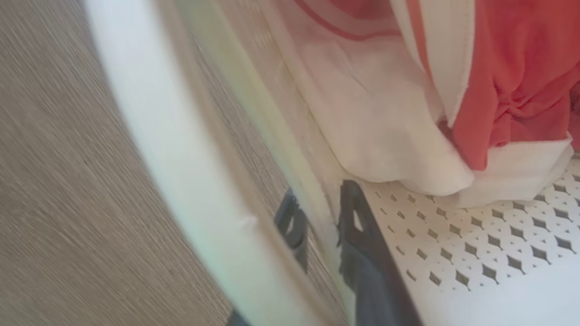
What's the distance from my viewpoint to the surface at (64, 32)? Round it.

9 inches

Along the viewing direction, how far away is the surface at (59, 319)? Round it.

13 inches

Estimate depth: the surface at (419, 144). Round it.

5 inches

